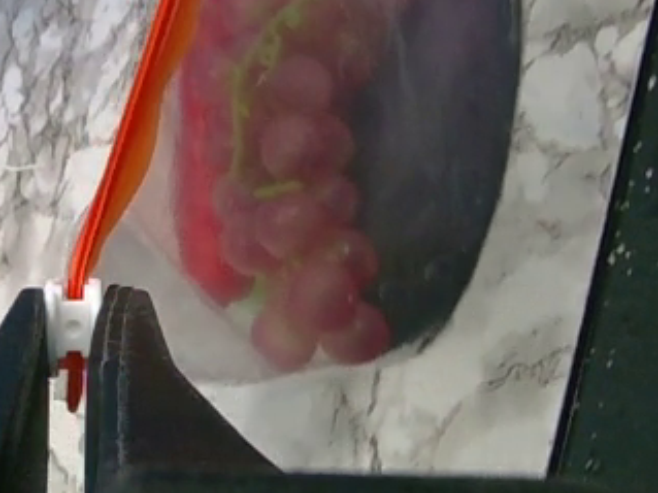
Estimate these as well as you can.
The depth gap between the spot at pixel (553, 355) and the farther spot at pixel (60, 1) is 11 cm.
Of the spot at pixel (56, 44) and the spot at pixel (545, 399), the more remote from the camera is the spot at pixel (56, 44).
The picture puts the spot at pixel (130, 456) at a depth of 8 cm.
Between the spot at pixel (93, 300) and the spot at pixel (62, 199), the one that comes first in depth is the spot at pixel (93, 300).
